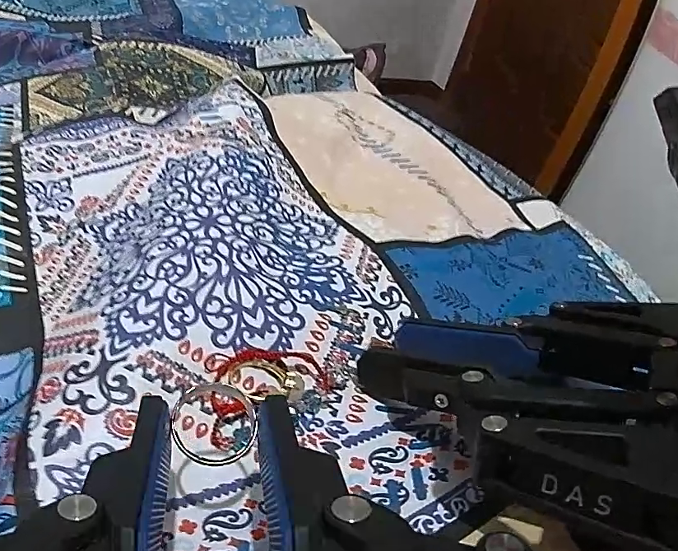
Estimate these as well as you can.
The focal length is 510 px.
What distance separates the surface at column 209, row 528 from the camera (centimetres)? Maybe 12.7 cm.
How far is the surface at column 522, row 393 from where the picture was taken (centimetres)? It's 13.4 cm away.
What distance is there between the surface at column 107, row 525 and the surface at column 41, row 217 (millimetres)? Roughly 226 mm in a straight line.
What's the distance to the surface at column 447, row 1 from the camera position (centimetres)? 198.5 cm from the camera.
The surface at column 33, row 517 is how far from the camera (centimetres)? Estimated at 6.4 cm.
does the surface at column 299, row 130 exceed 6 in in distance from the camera yes
